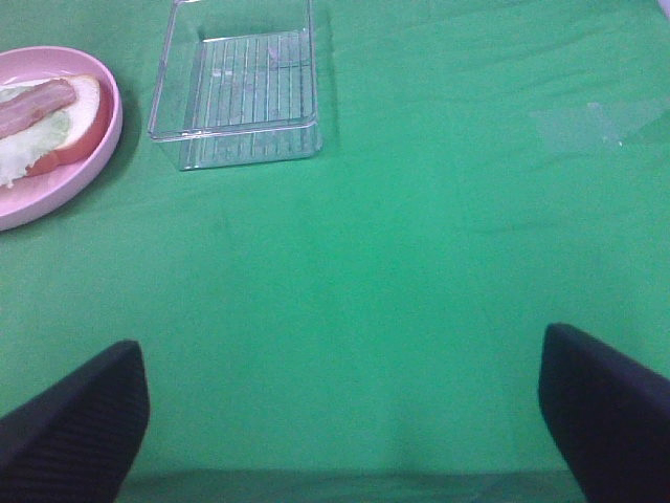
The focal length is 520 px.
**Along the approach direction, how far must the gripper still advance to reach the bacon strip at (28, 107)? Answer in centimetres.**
35.9 centimetres.

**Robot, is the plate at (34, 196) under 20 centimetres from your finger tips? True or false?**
False.

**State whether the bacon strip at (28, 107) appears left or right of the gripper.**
Left.

